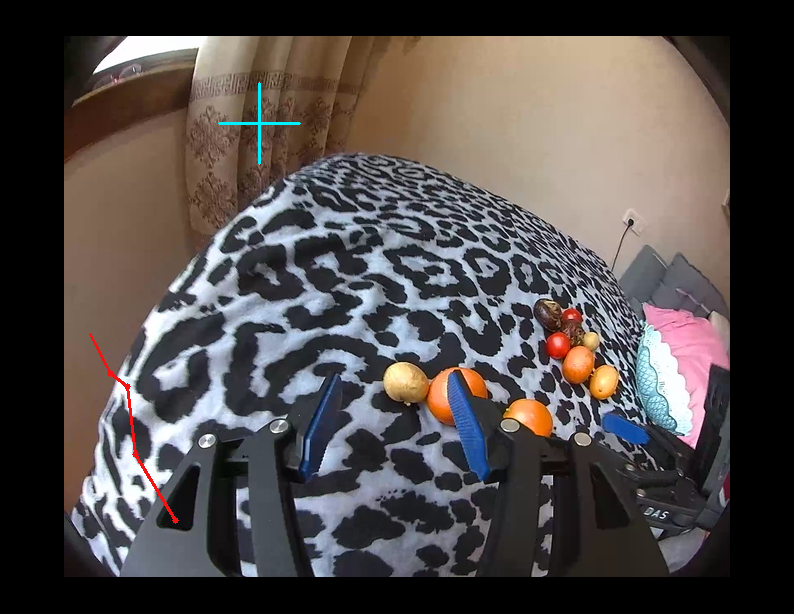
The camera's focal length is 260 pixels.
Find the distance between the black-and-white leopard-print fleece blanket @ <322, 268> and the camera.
21.0 centimetres.
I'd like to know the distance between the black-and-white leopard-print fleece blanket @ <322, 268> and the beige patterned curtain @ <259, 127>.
48.6 centimetres.
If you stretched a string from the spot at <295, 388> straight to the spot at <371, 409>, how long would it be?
4.8 centimetres.
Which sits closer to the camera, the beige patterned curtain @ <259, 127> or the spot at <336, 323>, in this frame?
The spot at <336, 323>.
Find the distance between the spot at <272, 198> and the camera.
23.5 centimetres.
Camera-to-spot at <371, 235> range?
24.5 centimetres.
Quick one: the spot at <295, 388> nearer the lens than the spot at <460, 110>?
Yes.
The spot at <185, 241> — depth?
50.0 centimetres.
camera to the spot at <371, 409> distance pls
15.0 centimetres.
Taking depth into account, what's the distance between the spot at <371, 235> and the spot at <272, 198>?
11.8 centimetres.
